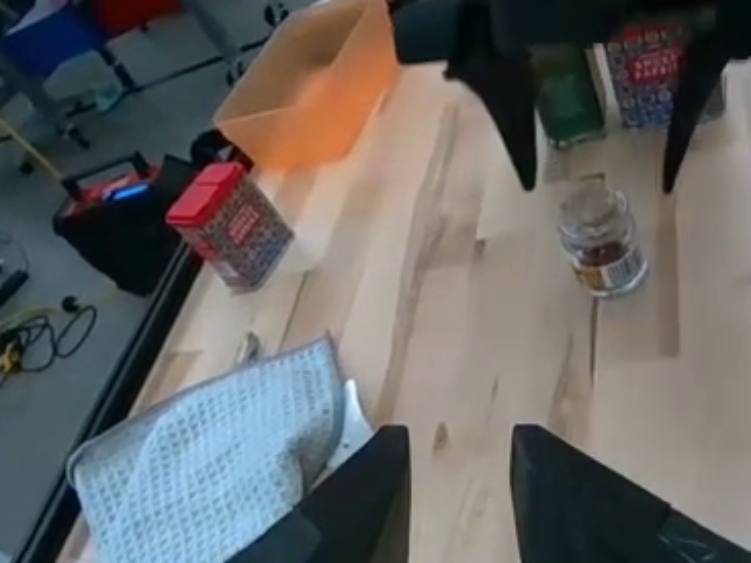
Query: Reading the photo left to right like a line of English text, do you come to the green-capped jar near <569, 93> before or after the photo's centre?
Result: after
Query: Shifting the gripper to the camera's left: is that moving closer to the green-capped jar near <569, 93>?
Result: no
